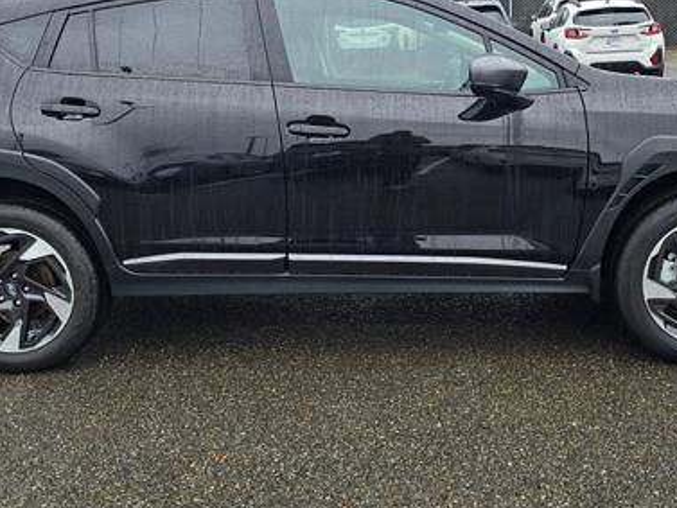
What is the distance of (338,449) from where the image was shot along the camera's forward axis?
273cm

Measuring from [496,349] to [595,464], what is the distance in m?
0.94

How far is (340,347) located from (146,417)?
936 mm

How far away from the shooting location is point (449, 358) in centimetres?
339

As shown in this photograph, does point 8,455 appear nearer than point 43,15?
Yes

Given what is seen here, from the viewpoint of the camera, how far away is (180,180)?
3.15m

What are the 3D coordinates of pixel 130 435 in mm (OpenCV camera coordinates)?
(-757, 656, 2887)

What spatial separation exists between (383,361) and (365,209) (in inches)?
27.6

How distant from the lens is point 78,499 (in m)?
2.52

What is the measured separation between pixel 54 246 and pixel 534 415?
2058mm

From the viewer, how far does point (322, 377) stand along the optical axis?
326cm

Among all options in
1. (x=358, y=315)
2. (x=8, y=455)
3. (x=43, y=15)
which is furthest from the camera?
(x=358, y=315)

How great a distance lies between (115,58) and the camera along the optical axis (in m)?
3.21

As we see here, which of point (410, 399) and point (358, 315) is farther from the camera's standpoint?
point (358, 315)

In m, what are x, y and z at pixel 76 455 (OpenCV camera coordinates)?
(-0.91, 0.70, 2.77)

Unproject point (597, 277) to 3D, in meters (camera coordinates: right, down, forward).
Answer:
(1.08, 0.10, 3.18)

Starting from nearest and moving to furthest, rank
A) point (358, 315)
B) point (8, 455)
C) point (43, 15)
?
point (8, 455) < point (43, 15) < point (358, 315)

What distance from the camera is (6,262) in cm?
332

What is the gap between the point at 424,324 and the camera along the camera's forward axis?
3791 millimetres

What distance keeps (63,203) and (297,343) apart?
1.20 metres

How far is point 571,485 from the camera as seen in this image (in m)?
2.47

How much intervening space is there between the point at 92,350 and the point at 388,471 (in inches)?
66.6

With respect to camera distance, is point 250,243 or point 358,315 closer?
point 250,243
